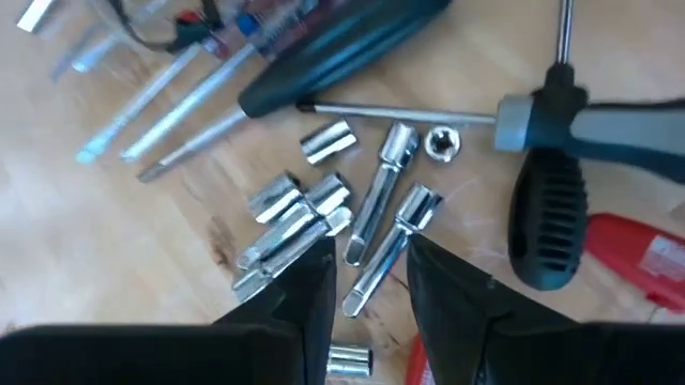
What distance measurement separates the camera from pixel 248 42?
181 mm

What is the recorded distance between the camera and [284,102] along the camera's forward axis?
0.178 metres

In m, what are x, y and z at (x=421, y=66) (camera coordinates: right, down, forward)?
(0.041, -0.063, 0.174)

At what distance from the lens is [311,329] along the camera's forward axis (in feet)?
0.200

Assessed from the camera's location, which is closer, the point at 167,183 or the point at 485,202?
the point at 485,202

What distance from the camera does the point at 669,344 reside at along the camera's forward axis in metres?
0.035

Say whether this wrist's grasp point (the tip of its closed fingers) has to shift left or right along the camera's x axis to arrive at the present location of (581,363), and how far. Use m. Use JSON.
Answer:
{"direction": "right", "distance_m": 0.019}

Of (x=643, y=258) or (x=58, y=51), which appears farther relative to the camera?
(x=58, y=51)

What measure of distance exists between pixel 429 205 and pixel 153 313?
0.166 metres

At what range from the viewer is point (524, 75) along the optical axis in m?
0.161

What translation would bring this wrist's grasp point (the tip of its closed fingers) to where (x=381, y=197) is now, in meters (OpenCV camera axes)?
(0.010, -0.016, 0.058)

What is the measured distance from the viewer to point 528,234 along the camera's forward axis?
132mm

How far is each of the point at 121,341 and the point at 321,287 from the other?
0.134 ft

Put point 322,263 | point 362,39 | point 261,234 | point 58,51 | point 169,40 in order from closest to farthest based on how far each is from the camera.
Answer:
point 322,263 → point 362,39 → point 261,234 → point 169,40 → point 58,51

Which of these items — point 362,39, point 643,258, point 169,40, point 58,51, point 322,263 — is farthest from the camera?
point 58,51

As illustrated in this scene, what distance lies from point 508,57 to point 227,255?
175 mm

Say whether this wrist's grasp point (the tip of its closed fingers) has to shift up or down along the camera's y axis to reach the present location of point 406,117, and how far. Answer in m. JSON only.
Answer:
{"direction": "up", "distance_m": 0.056}

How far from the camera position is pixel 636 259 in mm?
131

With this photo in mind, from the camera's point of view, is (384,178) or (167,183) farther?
(167,183)

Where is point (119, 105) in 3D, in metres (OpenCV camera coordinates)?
(-0.140, -0.055, 0.219)

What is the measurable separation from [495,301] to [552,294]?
11.0cm

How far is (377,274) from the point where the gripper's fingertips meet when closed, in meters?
0.063

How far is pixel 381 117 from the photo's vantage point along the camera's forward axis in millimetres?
176

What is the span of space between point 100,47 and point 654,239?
0.315 m

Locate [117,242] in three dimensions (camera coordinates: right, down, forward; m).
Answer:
(-0.135, 0.030, 0.210)

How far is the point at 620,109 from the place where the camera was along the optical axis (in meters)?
0.116

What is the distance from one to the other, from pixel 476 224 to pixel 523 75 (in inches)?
2.88
